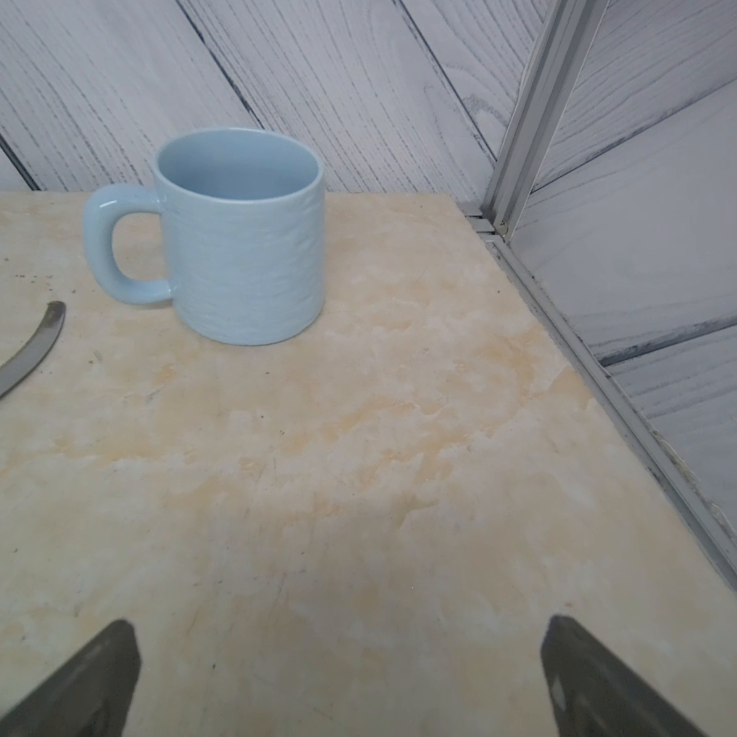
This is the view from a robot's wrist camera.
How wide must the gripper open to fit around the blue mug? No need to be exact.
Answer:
0.12 meters
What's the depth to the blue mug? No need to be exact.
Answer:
0.20 meters
